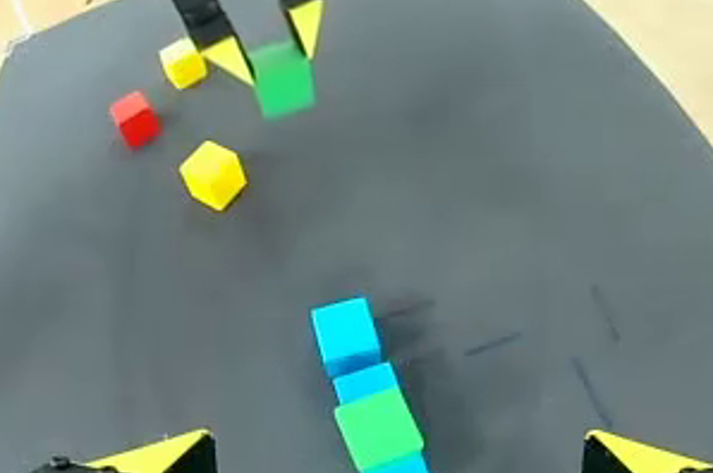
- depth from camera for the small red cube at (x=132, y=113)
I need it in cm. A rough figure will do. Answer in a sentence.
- The depth of the small red cube at (x=132, y=113) is 34 cm.
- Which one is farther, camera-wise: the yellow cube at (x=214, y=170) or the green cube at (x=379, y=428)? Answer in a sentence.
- Between the yellow cube at (x=214, y=170) and the green cube at (x=379, y=428), the one lying at greater depth is the yellow cube.
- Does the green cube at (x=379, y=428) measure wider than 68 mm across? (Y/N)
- N
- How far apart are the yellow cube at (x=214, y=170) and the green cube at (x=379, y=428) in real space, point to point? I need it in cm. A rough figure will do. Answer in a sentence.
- The actual distance between the yellow cube at (x=214, y=170) and the green cube at (x=379, y=428) is close to 20 cm.
